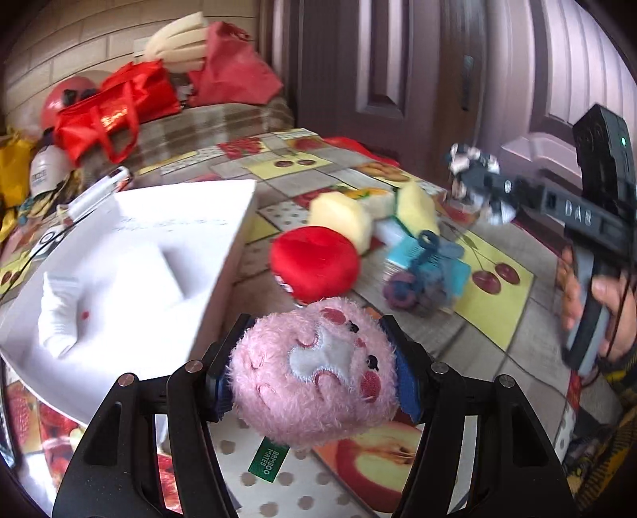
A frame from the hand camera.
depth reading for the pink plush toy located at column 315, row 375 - 0.075 m
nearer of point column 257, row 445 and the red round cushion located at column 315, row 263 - Point column 257, row 445
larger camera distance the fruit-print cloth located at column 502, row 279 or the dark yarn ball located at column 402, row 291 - The fruit-print cloth
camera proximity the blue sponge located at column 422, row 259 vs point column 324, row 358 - Point column 324, row 358
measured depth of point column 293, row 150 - 0.552 m
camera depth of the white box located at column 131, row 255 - 0.198 m
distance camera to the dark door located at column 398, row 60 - 0.563 m
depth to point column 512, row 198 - 0.129 m
